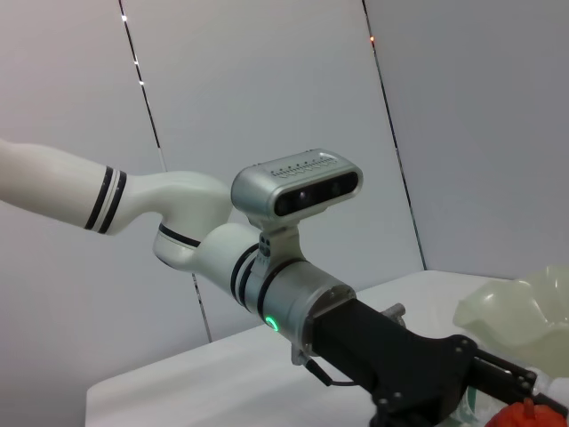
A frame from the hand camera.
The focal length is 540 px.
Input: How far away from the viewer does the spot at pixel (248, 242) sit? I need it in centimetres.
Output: 47.8
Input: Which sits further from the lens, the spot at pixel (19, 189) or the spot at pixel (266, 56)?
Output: spot at pixel (266, 56)
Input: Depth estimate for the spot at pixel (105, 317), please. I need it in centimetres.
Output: 82.8
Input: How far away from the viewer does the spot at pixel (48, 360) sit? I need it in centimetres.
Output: 79.3
